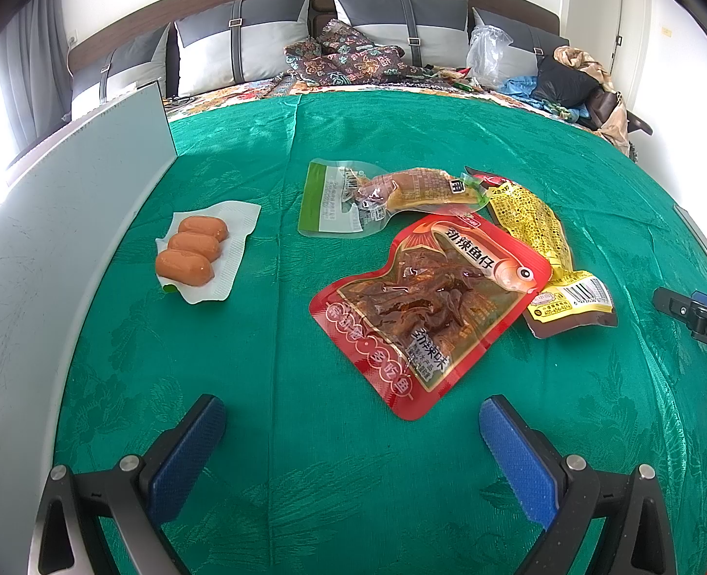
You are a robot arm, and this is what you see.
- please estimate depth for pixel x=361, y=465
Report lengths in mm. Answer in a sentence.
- I'd estimate 97 mm.
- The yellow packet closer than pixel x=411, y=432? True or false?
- false
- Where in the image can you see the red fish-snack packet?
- x=435, y=308
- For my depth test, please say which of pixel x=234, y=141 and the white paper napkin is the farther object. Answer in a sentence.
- The farther one is pixel x=234, y=141.
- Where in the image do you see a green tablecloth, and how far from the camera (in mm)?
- x=347, y=488, 91 mm
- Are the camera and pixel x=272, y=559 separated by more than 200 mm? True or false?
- false
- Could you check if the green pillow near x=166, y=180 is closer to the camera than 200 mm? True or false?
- This photo doesn't show any green pillow.
